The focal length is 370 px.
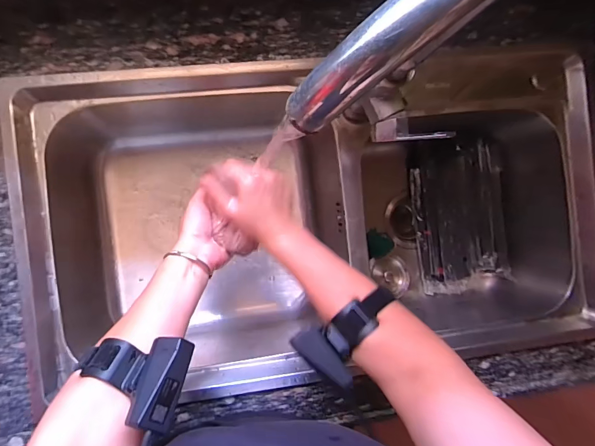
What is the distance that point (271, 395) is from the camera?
0.488 metres

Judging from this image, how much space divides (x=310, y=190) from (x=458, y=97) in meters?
0.269

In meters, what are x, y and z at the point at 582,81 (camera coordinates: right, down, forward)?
(0.411, -0.206, 0.574)

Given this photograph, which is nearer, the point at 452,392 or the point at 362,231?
the point at 452,392

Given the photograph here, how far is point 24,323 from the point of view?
42.5 cm

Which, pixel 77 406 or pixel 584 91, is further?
pixel 584 91

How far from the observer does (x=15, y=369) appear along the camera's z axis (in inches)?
17.02

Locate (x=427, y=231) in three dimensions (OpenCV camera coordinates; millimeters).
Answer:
(236, 16, 702)

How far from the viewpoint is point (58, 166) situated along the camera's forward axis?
484mm

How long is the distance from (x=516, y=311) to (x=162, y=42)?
2.285ft

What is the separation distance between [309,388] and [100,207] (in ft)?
1.441

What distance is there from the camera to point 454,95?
56.5cm

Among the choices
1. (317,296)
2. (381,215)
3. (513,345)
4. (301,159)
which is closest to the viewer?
(317,296)

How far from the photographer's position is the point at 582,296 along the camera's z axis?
585mm

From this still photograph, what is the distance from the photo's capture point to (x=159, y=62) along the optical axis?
1.519 feet

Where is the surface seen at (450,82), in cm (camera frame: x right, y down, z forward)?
(21.9, -20.3, 55.5)

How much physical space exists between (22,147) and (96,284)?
24.1 centimetres

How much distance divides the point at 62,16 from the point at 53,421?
452mm

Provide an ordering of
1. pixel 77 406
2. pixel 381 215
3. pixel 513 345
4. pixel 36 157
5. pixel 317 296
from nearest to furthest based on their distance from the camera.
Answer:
1. pixel 77 406
2. pixel 317 296
3. pixel 36 157
4. pixel 513 345
5. pixel 381 215

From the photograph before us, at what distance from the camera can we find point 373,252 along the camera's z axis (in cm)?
69.6

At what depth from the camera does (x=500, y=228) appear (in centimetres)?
69.4

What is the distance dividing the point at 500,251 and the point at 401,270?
0.553ft

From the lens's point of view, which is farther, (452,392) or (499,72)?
(499,72)
